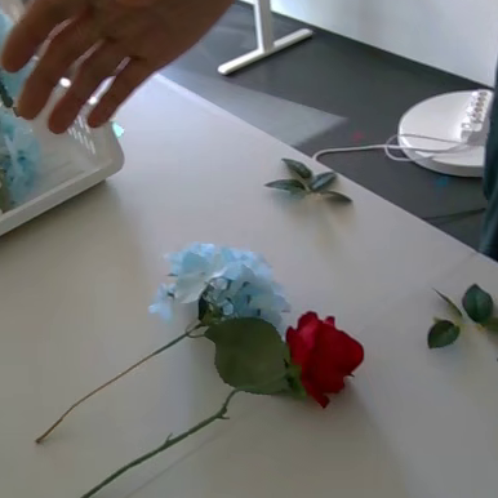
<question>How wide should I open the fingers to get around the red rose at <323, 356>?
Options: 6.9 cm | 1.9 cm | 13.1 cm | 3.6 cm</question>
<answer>6.9 cm</answer>
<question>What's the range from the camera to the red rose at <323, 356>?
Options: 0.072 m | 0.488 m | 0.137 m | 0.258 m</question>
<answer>0.488 m</answer>
